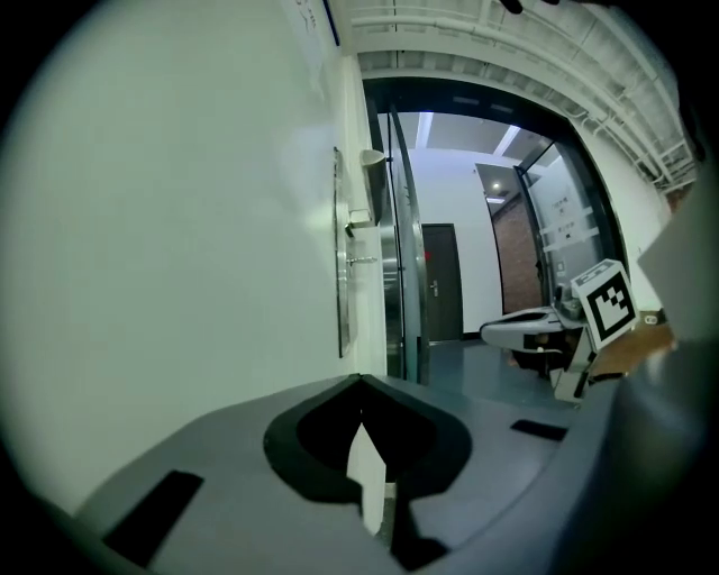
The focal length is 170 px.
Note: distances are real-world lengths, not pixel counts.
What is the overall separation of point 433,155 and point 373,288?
15.255 feet

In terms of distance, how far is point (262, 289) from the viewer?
0.291ft

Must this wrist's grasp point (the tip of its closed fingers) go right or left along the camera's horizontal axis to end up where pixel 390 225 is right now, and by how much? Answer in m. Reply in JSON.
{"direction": "right", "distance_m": 0.110}

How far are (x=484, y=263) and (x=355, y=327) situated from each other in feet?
12.328

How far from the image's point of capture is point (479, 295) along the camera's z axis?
2.941 m

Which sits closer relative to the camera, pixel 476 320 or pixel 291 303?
pixel 291 303

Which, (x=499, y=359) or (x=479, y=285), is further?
(x=479, y=285)

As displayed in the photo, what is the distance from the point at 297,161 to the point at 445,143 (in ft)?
16.407

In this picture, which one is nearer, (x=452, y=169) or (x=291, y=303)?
(x=291, y=303)

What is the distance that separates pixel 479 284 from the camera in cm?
295.5

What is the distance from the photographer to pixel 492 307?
2.881m

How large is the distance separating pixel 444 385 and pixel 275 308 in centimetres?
199.0

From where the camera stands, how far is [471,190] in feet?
10.121

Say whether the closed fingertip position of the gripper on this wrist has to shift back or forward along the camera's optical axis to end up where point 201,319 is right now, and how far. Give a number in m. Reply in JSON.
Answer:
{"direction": "back", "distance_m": 0.058}

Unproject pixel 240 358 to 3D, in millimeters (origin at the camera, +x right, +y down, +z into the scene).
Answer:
(-57, 34, 69)

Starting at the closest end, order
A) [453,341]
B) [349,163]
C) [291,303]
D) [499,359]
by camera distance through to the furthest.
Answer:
[291,303] < [349,163] < [499,359] < [453,341]

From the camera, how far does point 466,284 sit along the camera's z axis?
2.992m

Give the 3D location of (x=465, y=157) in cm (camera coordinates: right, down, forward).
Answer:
(262.6, -321.9, 314.1)

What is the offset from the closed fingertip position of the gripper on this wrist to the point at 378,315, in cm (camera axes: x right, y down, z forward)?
(3.2, 0.1, 23.5)

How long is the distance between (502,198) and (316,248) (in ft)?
16.365

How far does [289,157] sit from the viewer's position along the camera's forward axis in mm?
112

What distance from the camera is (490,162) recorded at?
10.032ft

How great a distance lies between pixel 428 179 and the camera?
322.1 cm

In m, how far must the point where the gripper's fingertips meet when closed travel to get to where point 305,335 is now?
0.060

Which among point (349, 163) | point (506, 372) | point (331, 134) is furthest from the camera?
point (506, 372)

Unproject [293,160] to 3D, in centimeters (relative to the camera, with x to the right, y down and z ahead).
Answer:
(-5.5, -11.0, 12.0)

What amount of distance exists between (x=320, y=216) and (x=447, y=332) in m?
3.438
